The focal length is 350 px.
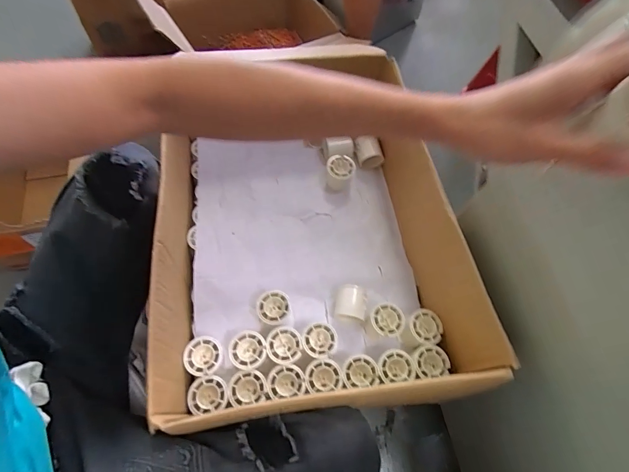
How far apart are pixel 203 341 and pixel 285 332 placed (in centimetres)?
12.4

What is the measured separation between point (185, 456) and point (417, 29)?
1675 millimetres

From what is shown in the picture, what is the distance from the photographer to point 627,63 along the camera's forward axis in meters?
0.219

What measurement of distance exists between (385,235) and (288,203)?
0.655 feet

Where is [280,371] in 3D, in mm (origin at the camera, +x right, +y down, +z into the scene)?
(-51, 202, 520)

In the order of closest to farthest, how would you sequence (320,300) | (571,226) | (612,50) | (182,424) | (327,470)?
(612,50) < (182,424) < (327,470) < (571,226) < (320,300)

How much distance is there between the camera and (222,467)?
0.402m

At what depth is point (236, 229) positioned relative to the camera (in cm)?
65.7

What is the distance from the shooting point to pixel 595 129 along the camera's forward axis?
0.235 metres

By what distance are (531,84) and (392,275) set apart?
455 mm

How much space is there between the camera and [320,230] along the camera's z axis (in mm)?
682

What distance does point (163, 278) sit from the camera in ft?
1.526

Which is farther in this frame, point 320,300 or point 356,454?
point 320,300

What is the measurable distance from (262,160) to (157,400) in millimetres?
507

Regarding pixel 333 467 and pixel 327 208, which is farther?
pixel 327 208

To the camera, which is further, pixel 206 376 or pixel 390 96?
pixel 206 376

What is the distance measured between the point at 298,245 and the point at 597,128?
19.23 inches

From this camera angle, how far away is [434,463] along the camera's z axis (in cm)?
74.8

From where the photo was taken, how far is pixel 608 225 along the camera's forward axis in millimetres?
462

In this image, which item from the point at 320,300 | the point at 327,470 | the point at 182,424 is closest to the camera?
the point at 182,424

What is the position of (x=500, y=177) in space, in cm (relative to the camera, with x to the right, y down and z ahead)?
(26.9, -8.5, 50.5)

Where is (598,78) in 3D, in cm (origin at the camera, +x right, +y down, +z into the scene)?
(18.4, -10.2, 22.6)

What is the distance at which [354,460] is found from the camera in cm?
42.4
